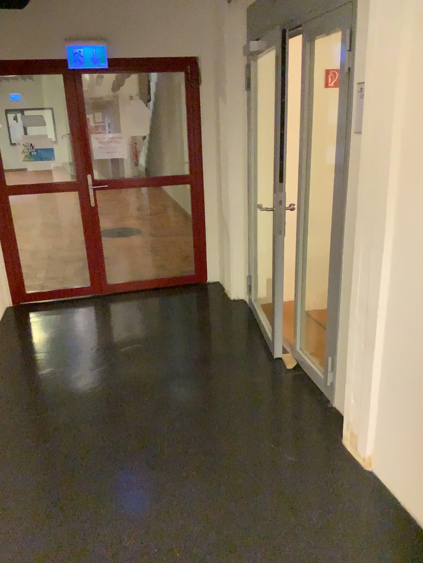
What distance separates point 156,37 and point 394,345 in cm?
336

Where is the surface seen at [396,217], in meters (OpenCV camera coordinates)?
(0.69, -0.22, 1.75)

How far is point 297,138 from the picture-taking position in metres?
2.80

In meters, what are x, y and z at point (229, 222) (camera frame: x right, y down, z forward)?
(0.17, -0.49, 4.27)

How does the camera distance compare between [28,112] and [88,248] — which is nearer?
[28,112]

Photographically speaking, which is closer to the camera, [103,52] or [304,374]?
[304,374]

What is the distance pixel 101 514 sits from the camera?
1.99 meters

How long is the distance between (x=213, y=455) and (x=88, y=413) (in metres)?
0.81

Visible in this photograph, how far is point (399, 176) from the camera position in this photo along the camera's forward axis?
1693 millimetres

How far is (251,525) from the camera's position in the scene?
1.90 meters

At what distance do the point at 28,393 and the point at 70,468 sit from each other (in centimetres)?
82

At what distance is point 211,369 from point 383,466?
4.42 ft

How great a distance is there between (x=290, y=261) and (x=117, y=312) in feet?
5.90

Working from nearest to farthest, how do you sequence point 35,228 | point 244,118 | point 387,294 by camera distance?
point 387,294 → point 244,118 → point 35,228

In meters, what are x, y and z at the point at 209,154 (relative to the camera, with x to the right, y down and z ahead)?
(-0.01, -1.13, 4.34)

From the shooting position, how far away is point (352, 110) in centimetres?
211

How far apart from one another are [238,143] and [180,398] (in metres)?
2.18

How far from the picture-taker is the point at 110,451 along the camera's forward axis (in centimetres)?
237

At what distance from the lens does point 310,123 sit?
111 inches

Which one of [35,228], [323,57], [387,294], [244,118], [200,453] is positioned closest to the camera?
[387,294]

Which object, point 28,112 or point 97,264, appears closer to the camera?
point 28,112

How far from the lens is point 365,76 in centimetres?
188

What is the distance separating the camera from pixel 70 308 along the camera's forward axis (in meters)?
4.25
